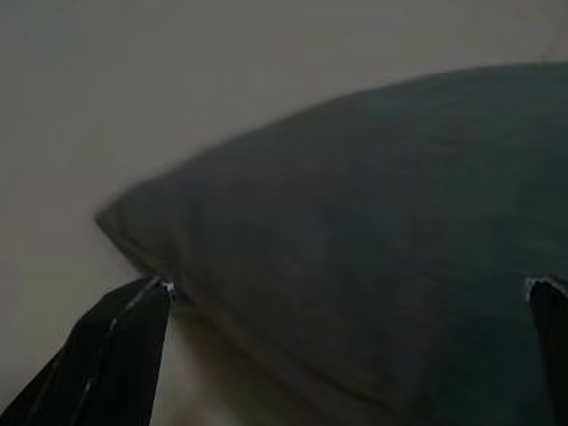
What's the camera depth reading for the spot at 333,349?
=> 16.9 centimetres
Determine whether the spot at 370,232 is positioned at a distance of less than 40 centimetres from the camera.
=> yep
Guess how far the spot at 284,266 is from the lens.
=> 19.7 centimetres
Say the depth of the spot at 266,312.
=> 18.9 centimetres
